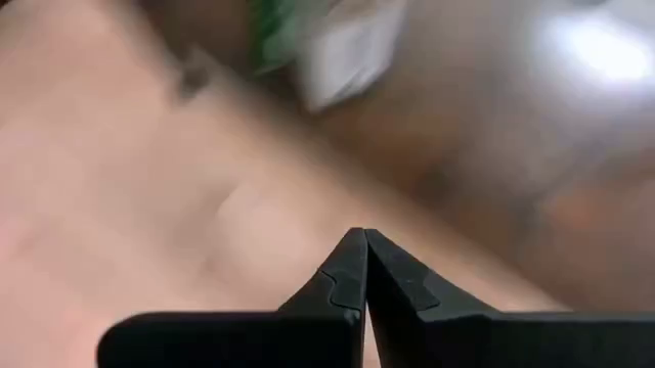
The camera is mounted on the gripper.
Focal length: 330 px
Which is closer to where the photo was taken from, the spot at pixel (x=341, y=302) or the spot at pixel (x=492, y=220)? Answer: the spot at pixel (x=341, y=302)
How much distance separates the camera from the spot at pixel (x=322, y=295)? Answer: about 6.3 cm
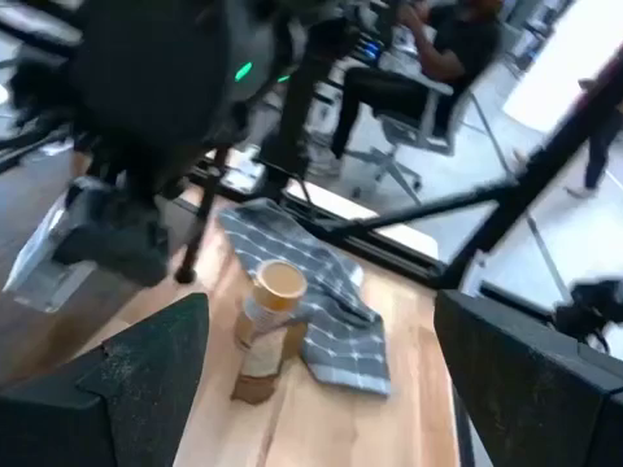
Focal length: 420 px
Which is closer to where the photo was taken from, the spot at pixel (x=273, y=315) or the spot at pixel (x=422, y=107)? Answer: the spot at pixel (x=273, y=315)
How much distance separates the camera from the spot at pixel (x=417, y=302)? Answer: about 75.2 cm
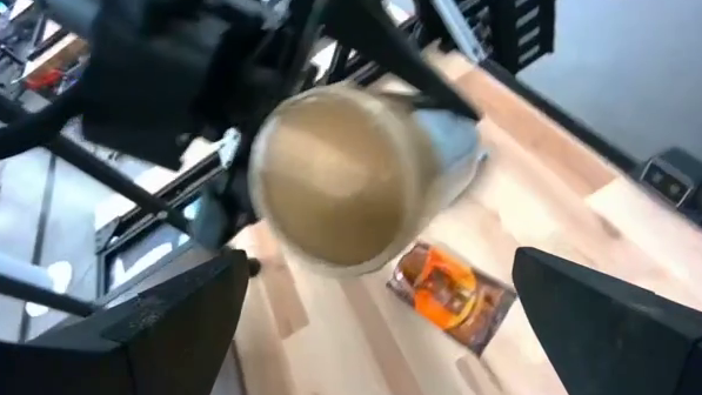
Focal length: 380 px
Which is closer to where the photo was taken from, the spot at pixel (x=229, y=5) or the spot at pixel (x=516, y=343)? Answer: the spot at pixel (x=229, y=5)
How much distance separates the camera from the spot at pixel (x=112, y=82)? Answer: about 10.9 cm
